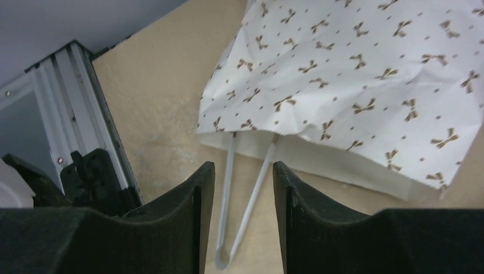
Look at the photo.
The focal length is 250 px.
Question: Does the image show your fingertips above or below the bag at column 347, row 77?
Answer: below

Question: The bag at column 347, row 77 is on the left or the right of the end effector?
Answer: right

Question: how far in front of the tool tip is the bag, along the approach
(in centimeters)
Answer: 9.3

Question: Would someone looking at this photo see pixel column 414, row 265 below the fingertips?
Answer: yes

